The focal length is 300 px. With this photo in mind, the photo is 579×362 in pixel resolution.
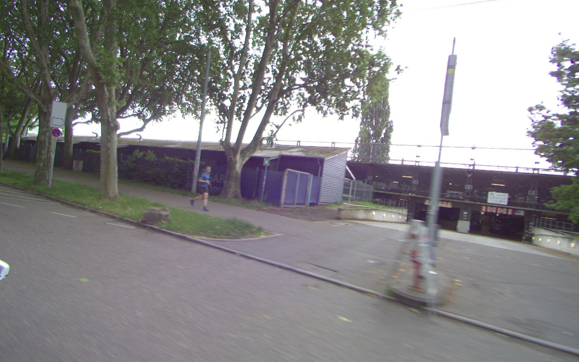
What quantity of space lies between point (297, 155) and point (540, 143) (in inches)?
596

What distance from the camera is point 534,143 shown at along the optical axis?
17367mm

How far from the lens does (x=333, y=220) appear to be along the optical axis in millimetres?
15415

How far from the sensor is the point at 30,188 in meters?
14.8

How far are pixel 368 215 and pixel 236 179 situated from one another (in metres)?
8.98

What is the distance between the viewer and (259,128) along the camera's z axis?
19.9 metres

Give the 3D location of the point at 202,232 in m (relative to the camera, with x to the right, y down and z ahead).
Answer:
(-2.42, 1.39, 8.39)

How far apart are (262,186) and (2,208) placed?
11.9 m

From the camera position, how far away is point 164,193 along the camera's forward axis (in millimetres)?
18752

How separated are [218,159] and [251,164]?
508 centimetres

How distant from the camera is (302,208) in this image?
19.5m

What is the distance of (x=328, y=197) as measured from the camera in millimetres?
22925

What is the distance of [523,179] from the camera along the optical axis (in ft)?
98.8

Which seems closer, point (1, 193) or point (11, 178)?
point (1, 193)

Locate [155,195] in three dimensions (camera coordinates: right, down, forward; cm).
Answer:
(-759, 79, 1712)

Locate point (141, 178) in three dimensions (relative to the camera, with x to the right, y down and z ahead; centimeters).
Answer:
(-1205, -22, 2467)

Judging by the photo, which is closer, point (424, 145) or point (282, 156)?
point (282, 156)

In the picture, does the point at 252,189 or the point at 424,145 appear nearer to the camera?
the point at 252,189

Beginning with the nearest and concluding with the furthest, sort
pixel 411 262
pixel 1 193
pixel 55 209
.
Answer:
pixel 411 262 < pixel 55 209 < pixel 1 193

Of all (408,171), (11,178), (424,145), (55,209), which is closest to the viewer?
(55,209)

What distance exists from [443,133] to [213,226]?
659 cm

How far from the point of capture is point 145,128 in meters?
28.1

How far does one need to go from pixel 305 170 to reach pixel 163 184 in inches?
427
